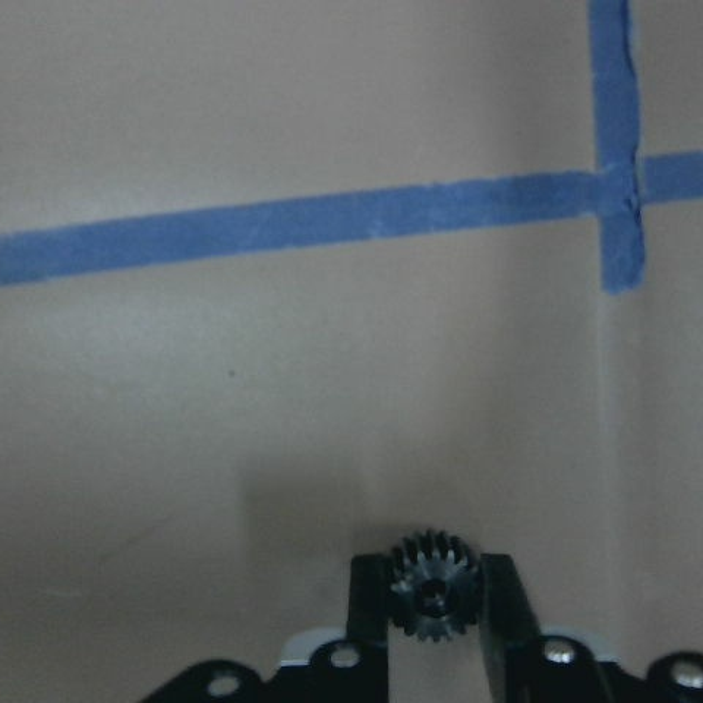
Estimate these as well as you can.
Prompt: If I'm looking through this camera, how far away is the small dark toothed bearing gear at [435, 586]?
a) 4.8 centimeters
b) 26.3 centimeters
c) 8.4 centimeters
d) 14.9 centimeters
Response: d

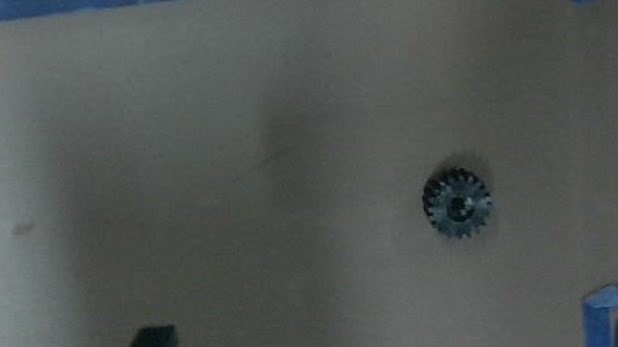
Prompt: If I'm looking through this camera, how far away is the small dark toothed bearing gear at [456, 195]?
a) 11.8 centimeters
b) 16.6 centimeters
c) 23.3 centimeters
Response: c

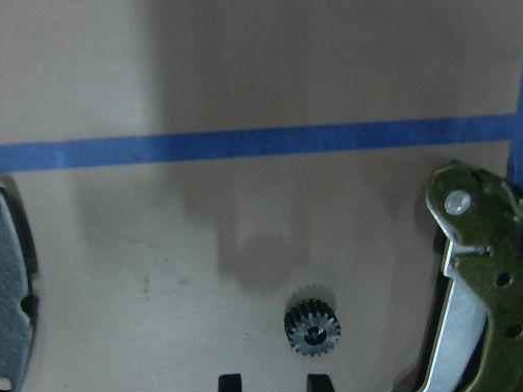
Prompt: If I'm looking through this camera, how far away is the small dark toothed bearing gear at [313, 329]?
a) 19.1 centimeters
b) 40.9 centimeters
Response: a

